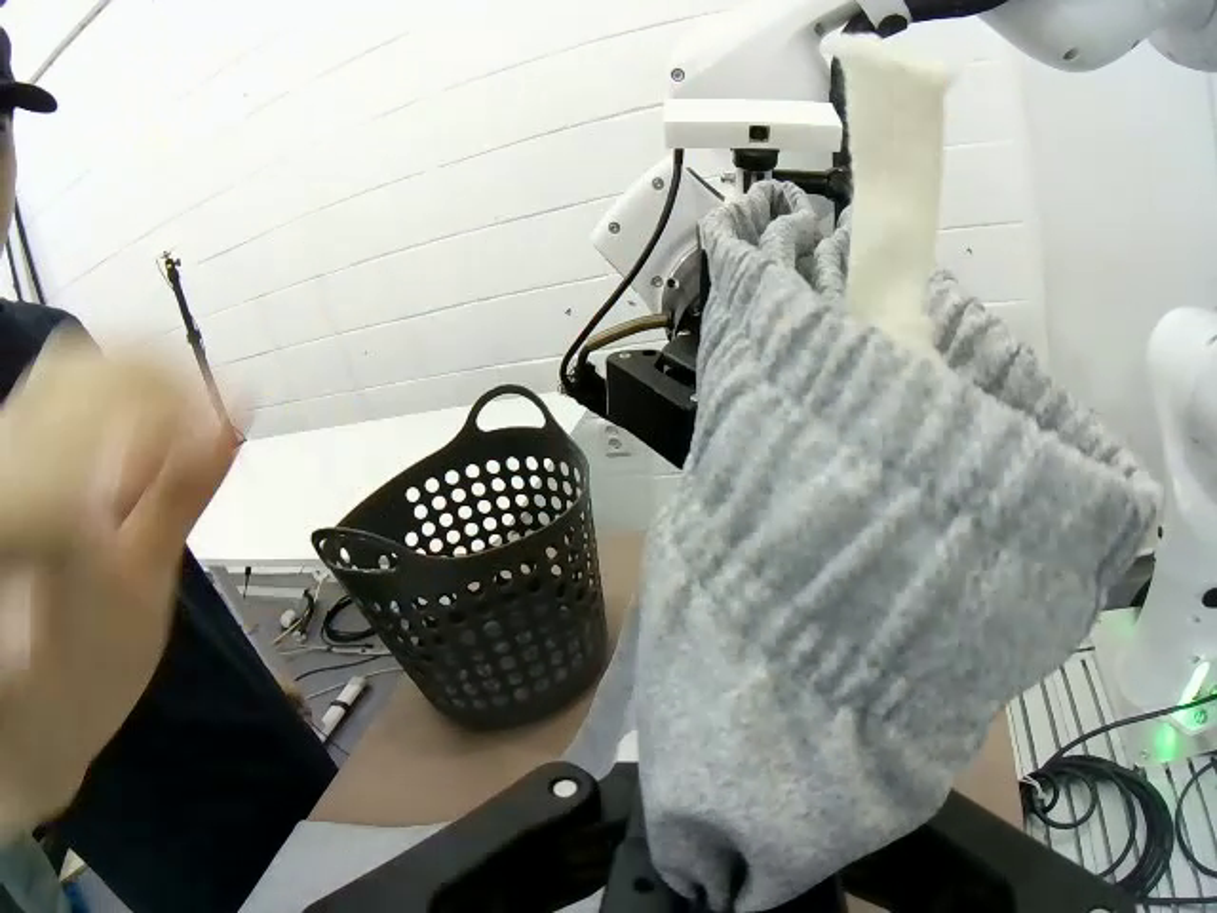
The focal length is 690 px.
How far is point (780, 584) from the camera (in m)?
0.07
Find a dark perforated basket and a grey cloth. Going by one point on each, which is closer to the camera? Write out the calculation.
Dark perforated basket: pixel (466, 562), depth ≈ 48.2 cm
Grey cloth: pixel (894, 537), depth ≈ 6.4 cm
Depths: 6.4 < 48.2
Closer to the camera: grey cloth
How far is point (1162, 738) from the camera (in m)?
0.50
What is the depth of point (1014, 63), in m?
1.13
